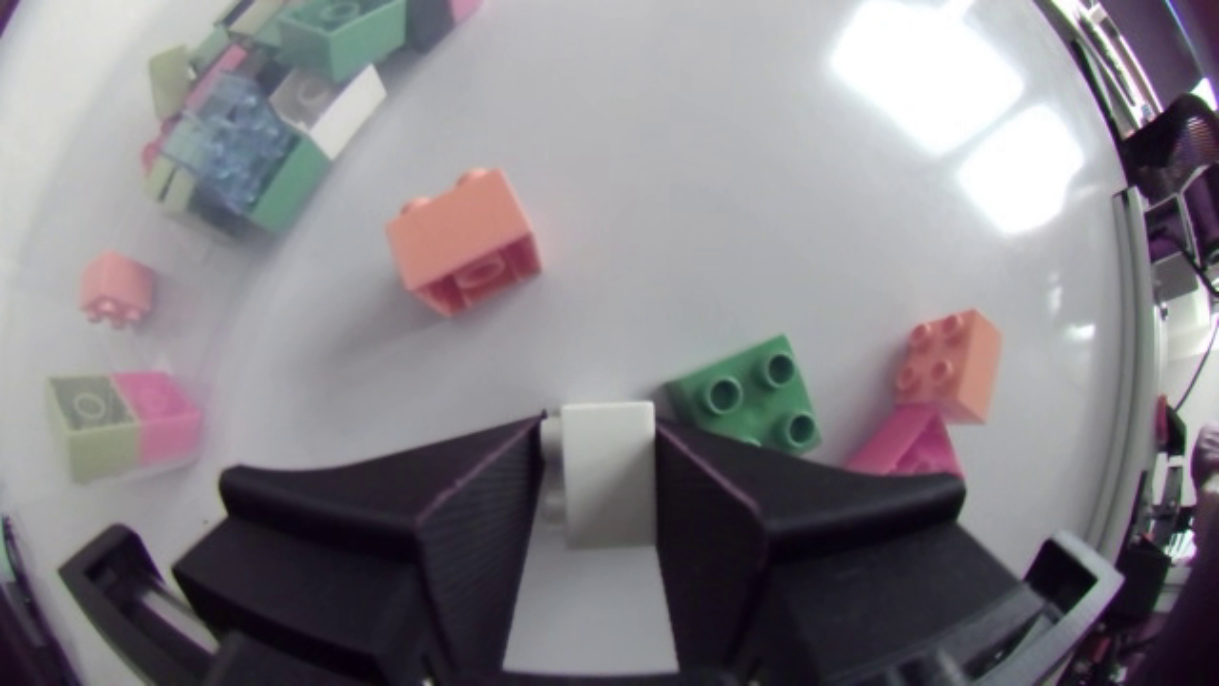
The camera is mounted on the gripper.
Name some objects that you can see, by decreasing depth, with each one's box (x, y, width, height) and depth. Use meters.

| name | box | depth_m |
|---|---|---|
| light green toy brick | [248, 137, 82, 95] | 0.109 |
| green toy brick | [667, 335, 154, 120] | 0.098 |
| pink toy brick | [844, 406, 120, 72] | 0.094 |
| orange toy brick | [387, 170, 154, 146] | 0.092 |
| light green toy brick | [278, 0, 130, 84] | 0.089 |

